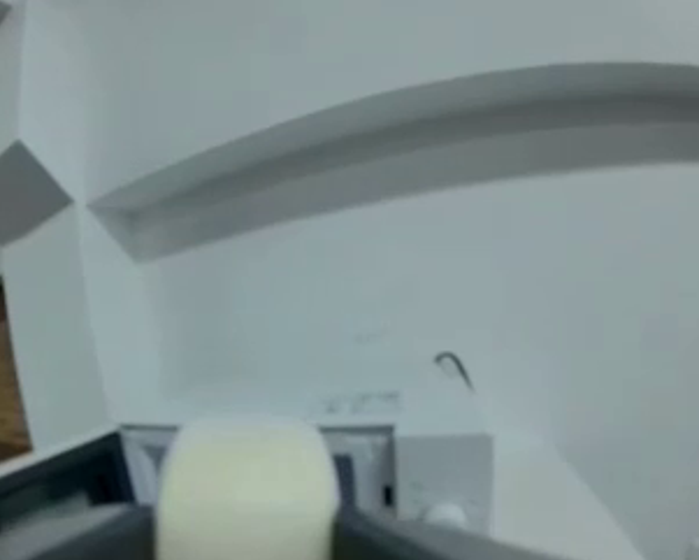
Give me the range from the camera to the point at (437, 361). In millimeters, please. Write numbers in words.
five hundred fifty millimetres
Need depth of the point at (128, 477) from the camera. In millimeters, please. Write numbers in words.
three hundred thirty-four millimetres
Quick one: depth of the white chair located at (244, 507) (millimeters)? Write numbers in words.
eighty millimetres
